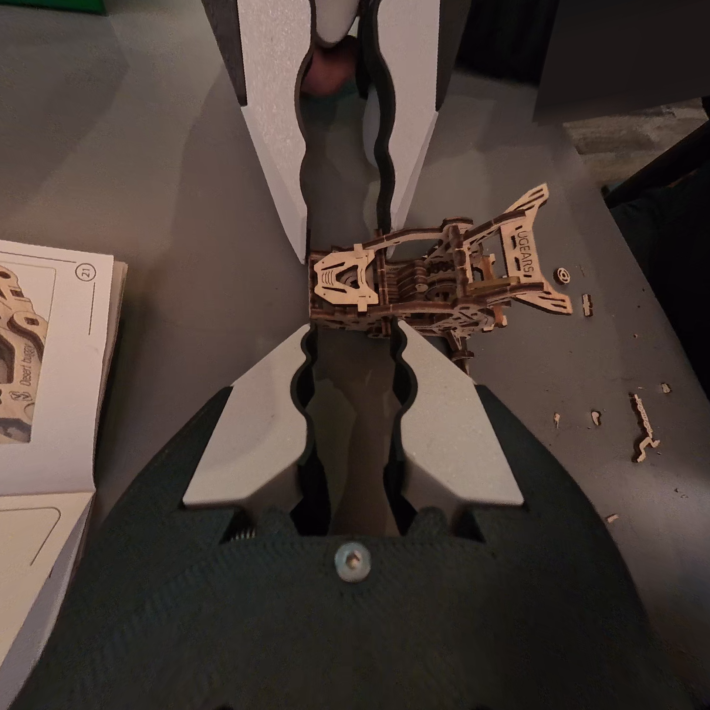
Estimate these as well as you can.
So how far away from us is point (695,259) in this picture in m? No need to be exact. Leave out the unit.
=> 0.26
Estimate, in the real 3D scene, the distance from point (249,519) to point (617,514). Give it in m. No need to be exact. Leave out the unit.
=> 0.24
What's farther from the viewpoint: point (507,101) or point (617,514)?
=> point (507,101)
